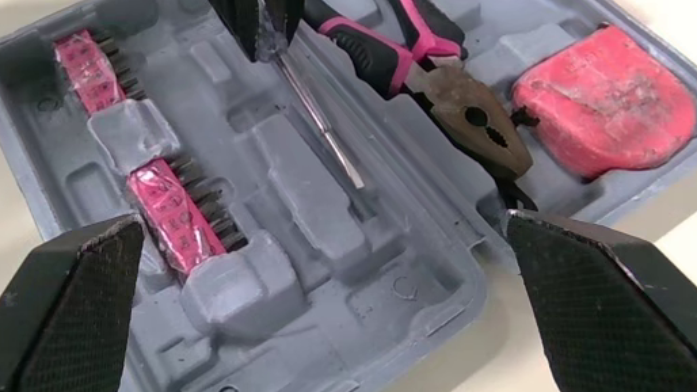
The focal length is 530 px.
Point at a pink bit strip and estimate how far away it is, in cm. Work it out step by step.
Position in the image: (189, 240)
Opposite edges: (153, 228), (194, 203)
Apparent size = √((194 - 153)² + (228 - 203)²) = 48 px
True size ≈ 1.7 cm
Distance from the camera = focal length × true size / apparent size = 530 × 1.7 / 48 = 18.8 cm
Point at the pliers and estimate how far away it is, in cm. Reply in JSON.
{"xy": [423, 68], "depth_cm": 22.6}
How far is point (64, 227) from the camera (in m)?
0.189
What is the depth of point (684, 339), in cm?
5.9
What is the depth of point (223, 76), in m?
0.225
